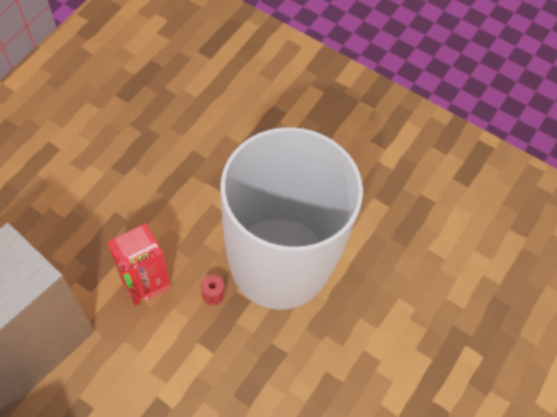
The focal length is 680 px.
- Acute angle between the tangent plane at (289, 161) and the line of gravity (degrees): 1
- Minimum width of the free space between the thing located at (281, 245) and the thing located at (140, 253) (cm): 5.2
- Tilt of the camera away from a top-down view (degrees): 29
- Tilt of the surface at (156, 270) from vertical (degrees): 0
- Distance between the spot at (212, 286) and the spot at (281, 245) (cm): 7.9
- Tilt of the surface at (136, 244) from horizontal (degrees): 0
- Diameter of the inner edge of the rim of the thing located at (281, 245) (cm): 10.1
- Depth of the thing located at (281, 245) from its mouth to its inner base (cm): 13.7
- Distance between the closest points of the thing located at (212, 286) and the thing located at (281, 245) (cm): 1.0
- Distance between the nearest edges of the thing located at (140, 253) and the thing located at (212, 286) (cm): 2.9
